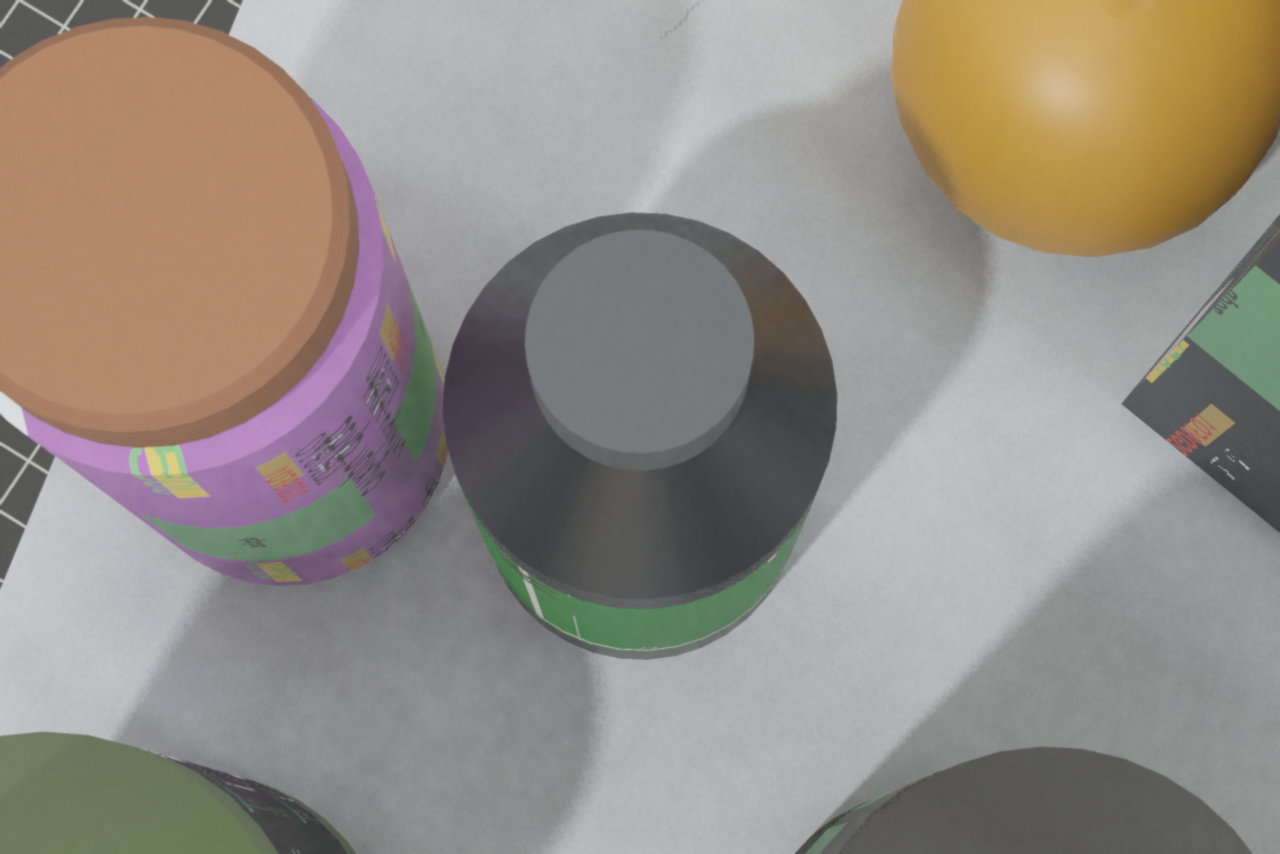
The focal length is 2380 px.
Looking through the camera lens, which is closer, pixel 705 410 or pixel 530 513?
pixel 705 410

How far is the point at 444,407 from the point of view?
35.0 centimetres

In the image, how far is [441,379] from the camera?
0.420m

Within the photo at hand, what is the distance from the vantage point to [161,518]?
361mm

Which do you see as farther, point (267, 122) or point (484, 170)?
point (484, 170)

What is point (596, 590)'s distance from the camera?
345mm

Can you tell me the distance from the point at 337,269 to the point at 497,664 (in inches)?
5.75

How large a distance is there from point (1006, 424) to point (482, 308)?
132mm

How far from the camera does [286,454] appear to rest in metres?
0.329

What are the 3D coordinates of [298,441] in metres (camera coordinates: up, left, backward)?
(-0.002, 0.047, -0.327)

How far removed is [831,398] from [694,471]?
0.032 meters

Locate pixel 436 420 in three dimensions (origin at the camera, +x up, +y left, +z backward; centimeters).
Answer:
(0.1, 3.5, -41.1)

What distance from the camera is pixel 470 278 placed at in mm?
449

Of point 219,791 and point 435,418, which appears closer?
point 219,791

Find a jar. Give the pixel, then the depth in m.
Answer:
(210, 302), 0.302 m

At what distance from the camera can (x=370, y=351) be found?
32.8 centimetres

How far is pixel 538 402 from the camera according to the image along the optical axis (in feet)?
1.051

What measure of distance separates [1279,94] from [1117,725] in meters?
0.116
